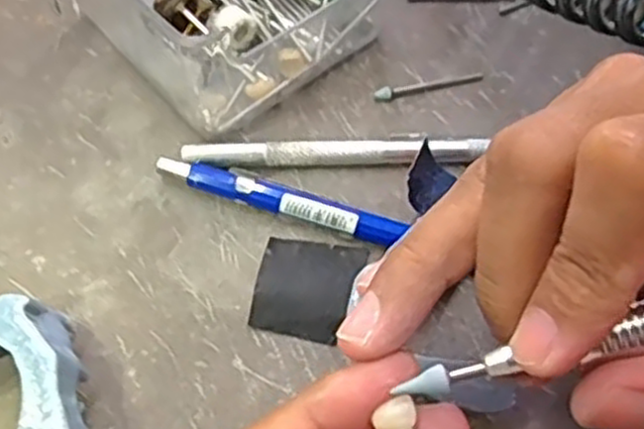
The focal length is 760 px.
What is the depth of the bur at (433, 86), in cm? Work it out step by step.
Opposite edges: (372, 96), (481, 80)
Physical span ≈ 4.0 cm
Span in pixels = √((481 - 372)² + (96 - 80)²) = 110 px
Distance from the camera = focal length × physical span / span in pixels = 760 × 4.0 / 110 = 27.6 cm
